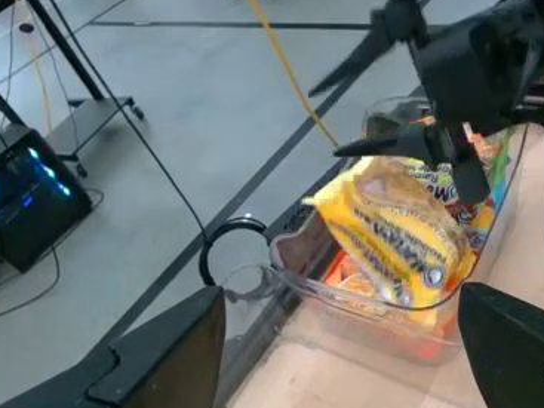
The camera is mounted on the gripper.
Prompt: The crinkly yellow foil snack bag at 399,238 - right of the hand or not? Yes or no?
Response: Yes

Prompt: How far in the gripper's pointing direction does the crinkly yellow foil snack bag at 399,238 lie beyond the fingertips?
Response: 10.7 inches

